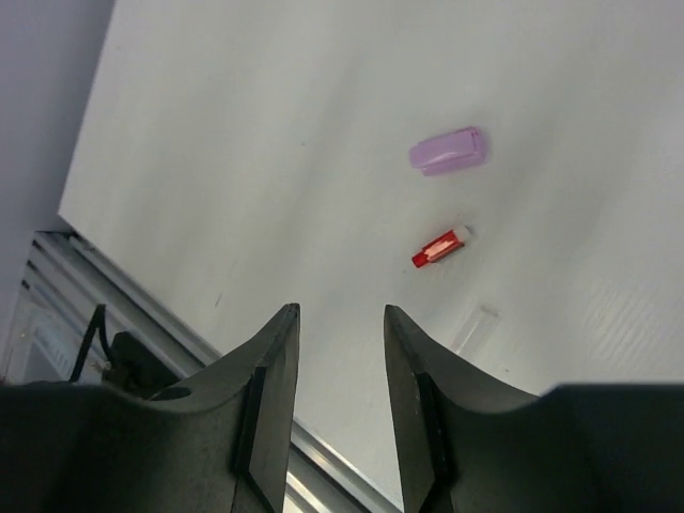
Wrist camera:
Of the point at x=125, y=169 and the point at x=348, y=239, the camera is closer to the point at x=348, y=239.
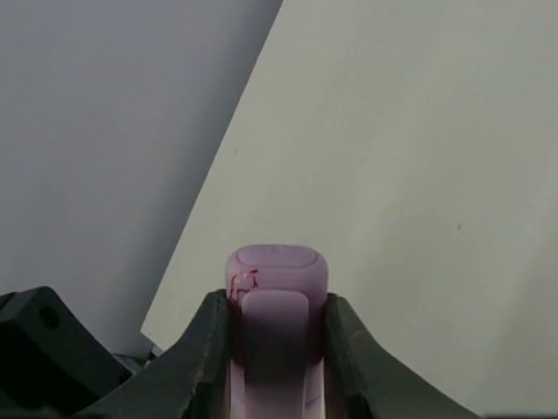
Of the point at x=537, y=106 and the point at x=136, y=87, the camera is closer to the point at x=537, y=106.
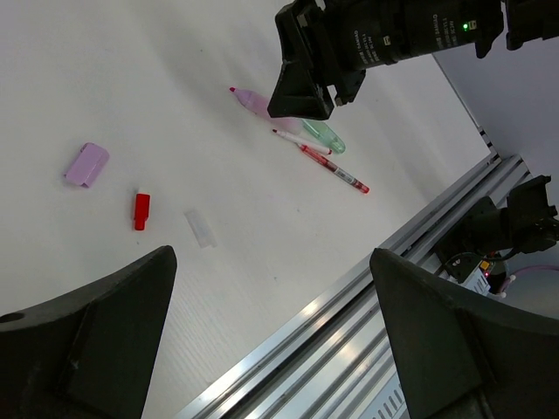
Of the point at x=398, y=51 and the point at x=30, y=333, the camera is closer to the point at x=30, y=333.
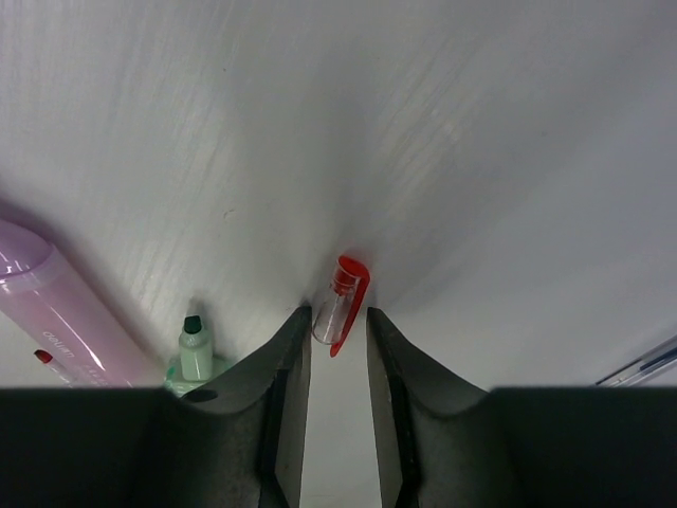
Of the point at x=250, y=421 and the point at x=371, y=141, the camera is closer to the point at x=250, y=421.
